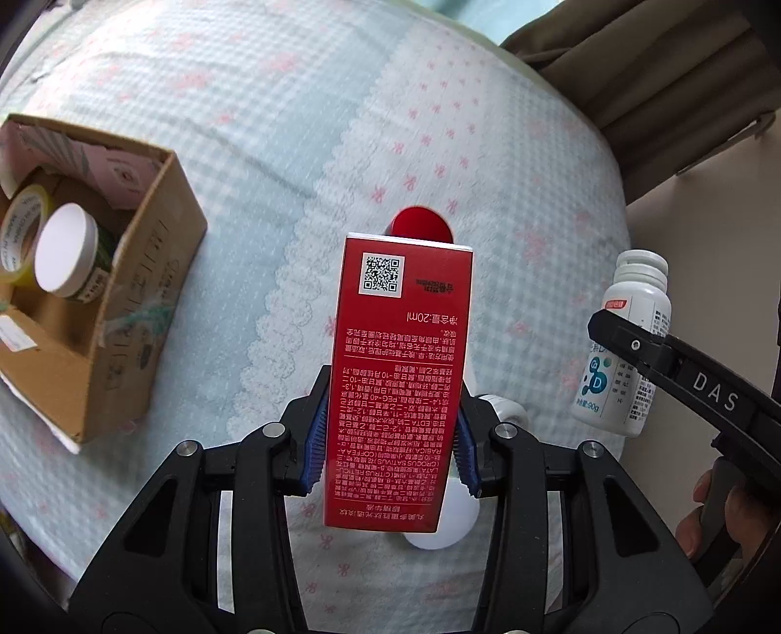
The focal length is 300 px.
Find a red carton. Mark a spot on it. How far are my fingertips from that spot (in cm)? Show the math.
Where the fingertips would meet: at (390, 378), depth ≈ 13.1 cm
Red carton: at (402, 315), depth ≈ 8.7 cm
Ahead = object depth − fingertip depth = 8.7 − 13.1 = -4.4 cm
Right of the fingertips ≈ 0.4 cm
Down from the fingertips ≈ -3.0 cm
Distance = √(ahead² + right² + down²) = √((-4.4)² + 0.4² + (-3.0)²) = 5.3 cm
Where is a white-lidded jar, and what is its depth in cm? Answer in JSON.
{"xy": [614, 399], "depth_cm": 12.9}
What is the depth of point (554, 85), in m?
0.457
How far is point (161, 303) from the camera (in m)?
0.170
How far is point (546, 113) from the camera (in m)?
0.384
